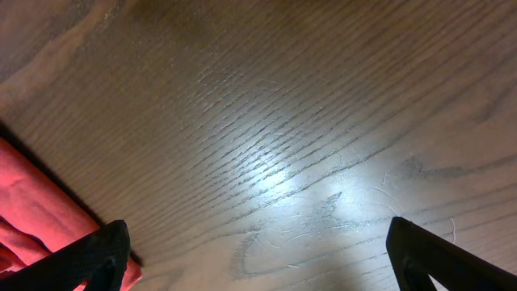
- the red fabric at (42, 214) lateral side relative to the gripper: Left.
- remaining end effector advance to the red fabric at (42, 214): 9.9 centimeters.
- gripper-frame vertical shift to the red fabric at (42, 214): Down by 7.2 centimeters.
